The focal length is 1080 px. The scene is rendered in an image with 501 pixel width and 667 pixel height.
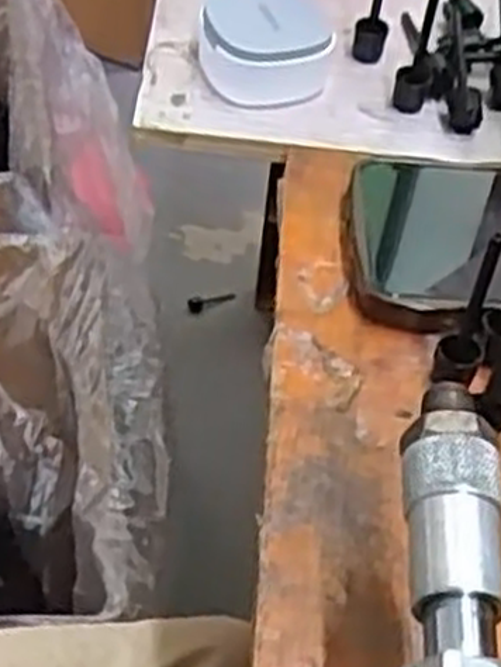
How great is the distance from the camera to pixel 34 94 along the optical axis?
0.868m

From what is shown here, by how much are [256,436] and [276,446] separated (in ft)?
2.989

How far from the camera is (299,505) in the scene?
331 mm

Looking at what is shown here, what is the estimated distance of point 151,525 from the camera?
61.1 cm

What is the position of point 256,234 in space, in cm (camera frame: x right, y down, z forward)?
(0.8, -12.9, 140.6)

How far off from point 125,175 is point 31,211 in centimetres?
24.4

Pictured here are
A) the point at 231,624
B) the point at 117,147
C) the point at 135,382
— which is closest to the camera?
the point at 231,624

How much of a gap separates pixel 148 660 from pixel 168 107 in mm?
239

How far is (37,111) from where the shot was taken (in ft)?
2.835

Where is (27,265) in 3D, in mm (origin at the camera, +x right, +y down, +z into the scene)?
(-158, -48, 759)

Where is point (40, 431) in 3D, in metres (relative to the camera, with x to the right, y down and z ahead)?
(-0.161, 0.075, 0.823)

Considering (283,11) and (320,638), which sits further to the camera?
(283,11)

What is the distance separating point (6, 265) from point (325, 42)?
38.1 centimetres

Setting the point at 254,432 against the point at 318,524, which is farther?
the point at 254,432

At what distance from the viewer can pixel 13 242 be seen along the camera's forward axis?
75.7 cm

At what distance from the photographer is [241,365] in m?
1.298

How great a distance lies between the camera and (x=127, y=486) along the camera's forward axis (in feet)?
2.063

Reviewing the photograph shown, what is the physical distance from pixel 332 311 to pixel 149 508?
0.276 meters

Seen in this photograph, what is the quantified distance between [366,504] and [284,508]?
0.025 meters

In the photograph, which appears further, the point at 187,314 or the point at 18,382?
the point at 187,314

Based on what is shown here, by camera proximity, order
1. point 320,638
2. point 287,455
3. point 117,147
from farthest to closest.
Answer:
point 117,147, point 287,455, point 320,638

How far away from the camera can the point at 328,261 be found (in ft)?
1.310

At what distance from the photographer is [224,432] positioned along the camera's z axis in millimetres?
1256
